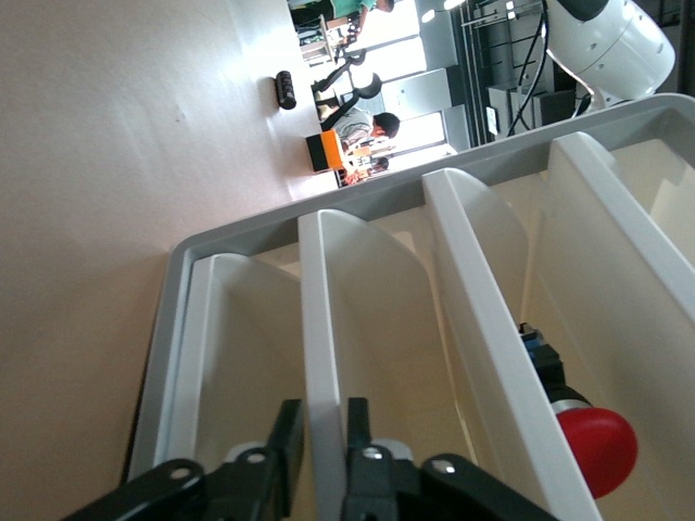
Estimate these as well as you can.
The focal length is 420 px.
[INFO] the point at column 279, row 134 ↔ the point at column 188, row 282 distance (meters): 0.459
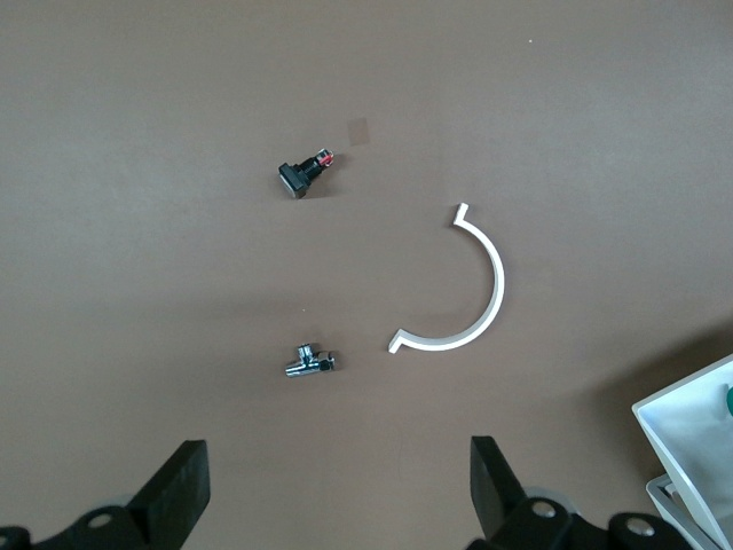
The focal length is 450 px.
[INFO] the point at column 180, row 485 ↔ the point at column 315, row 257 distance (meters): 0.423
